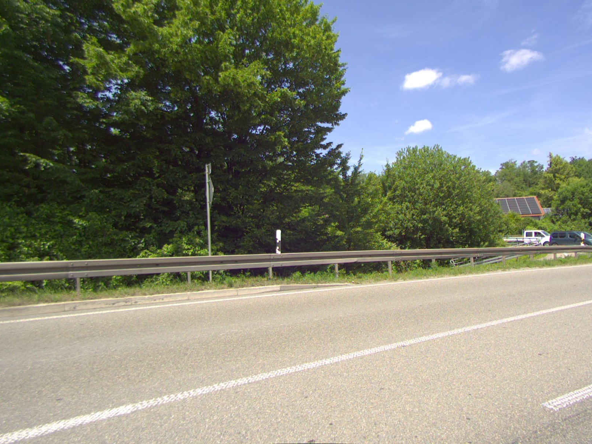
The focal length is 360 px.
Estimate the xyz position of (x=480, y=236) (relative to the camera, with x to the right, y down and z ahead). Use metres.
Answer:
(12.73, 0.93, 24.45)

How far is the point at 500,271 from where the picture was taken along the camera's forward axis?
37.6 feet

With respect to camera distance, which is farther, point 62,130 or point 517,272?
point 517,272

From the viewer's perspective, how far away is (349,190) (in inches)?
583

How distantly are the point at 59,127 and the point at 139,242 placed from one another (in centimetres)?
314

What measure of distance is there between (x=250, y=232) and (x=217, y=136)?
9.57ft

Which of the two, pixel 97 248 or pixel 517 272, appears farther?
pixel 517 272

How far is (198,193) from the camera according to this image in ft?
35.6

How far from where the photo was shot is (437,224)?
74.3 feet

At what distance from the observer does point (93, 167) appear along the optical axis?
389 inches

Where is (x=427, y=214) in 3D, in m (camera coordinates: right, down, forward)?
(8.25, -0.48, 22.29)

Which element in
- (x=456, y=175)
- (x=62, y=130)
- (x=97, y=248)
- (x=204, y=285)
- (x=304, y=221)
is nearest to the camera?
(x=204, y=285)

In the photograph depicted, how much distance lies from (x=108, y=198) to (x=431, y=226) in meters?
19.5

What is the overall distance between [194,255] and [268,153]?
4.03m

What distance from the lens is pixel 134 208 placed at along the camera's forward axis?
982cm

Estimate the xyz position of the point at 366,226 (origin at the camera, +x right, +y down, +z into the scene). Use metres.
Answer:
(2.78, 0.19, 14.11)

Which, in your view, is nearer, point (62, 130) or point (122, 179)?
point (62, 130)

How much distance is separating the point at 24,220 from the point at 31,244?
742 mm

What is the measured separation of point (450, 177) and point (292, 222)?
15076 millimetres

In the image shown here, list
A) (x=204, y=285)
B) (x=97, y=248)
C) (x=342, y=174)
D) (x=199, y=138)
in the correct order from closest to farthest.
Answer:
(x=204, y=285) < (x=97, y=248) < (x=199, y=138) < (x=342, y=174)

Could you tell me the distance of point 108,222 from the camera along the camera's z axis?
9.32m

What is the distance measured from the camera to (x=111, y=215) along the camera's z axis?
9558 millimetres

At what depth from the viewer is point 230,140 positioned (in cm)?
1310
